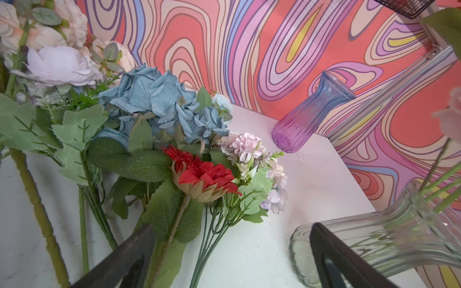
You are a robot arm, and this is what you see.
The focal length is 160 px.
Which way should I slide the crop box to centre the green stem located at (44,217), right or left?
left

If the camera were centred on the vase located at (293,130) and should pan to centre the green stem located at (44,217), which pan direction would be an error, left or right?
right

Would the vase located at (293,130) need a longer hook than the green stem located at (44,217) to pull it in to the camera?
yes

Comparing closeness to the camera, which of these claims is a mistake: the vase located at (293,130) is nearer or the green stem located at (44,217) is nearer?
the vase is nearer

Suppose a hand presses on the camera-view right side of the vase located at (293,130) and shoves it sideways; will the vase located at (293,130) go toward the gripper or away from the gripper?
toward the gripper

